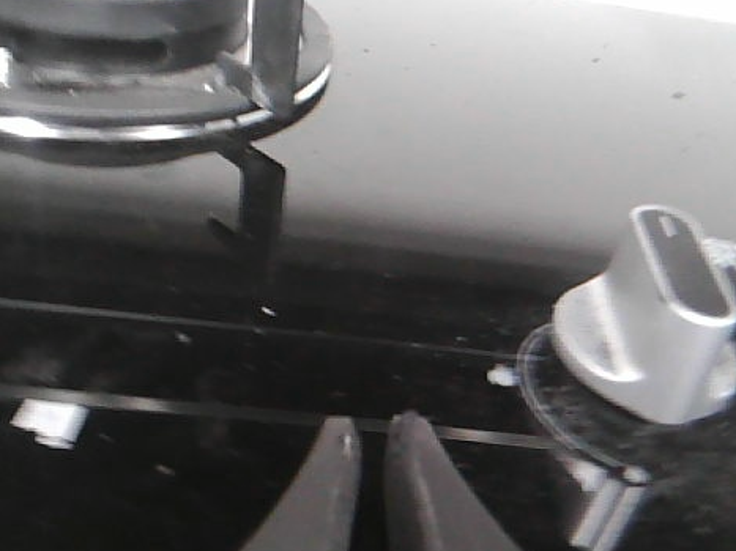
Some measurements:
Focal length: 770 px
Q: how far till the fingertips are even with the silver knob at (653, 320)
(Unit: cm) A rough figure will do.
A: 5 centimeters
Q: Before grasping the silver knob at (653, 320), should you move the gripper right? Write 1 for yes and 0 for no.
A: 1
